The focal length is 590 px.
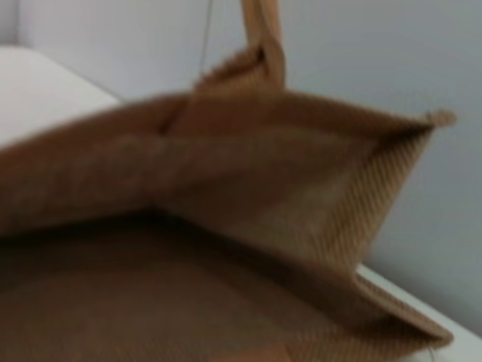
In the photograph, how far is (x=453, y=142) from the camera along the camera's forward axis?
1.267ft

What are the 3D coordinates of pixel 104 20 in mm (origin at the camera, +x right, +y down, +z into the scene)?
(-139, -165, 626)

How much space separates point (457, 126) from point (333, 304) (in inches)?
5.60

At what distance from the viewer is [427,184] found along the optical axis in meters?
0.405

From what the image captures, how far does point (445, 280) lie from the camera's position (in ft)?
1.339

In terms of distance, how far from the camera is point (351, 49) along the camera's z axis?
0.427m

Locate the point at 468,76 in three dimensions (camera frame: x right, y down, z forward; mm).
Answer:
(144, -66, 372)

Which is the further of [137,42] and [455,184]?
[137,42]

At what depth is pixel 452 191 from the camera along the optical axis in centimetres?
39.3

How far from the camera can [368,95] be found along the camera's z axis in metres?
0.426

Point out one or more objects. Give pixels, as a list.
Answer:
- handbag (153, 287)

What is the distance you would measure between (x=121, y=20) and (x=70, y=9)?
0.313 feet

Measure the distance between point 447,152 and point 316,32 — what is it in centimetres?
13.4

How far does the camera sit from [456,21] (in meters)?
0.371

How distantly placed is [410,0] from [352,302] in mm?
200

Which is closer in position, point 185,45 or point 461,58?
point 461,58

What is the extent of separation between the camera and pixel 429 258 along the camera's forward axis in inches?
16.28
